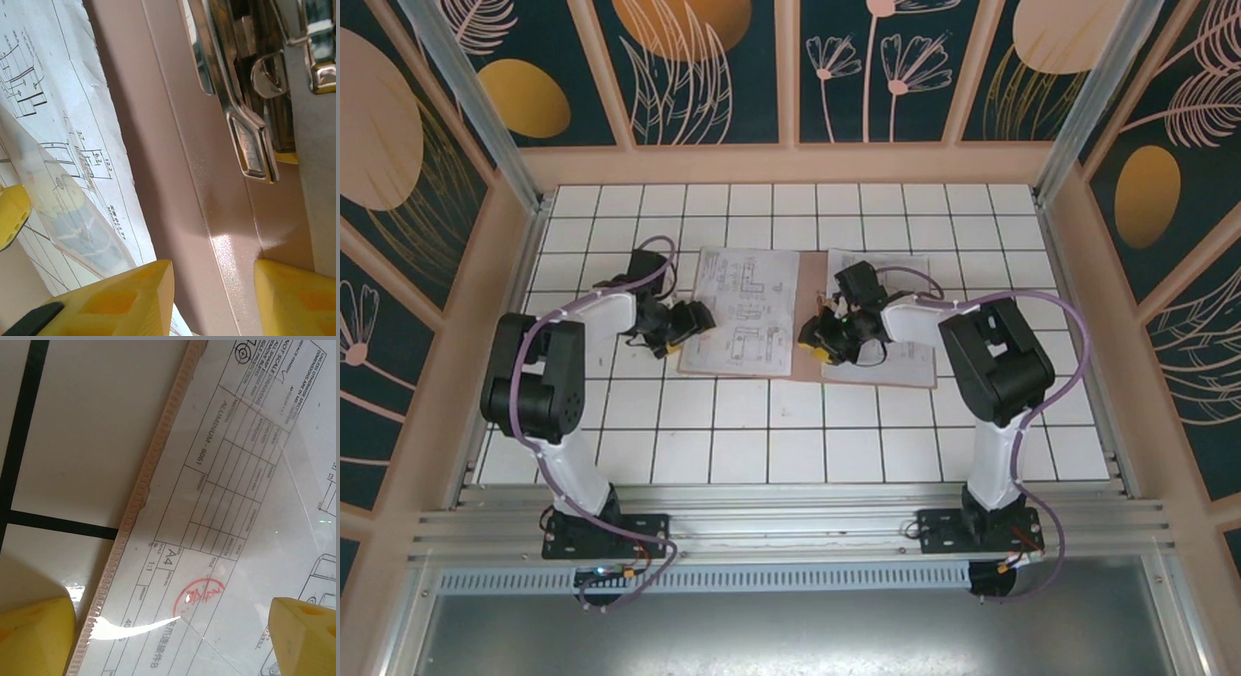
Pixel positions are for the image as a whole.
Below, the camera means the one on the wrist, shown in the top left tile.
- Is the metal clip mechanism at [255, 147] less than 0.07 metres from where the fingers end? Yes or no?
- yes
